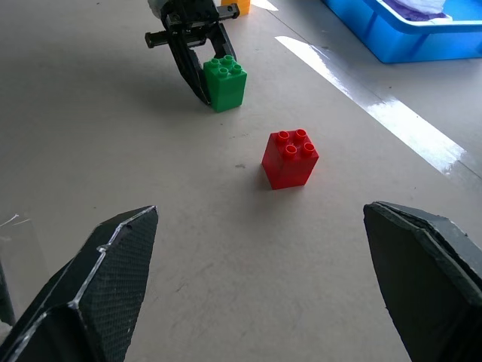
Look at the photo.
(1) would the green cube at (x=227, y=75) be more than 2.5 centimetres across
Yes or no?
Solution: yes
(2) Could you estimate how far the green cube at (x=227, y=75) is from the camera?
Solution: The green cube at (x=227, y=75) sits about 26.8 centimetres away.
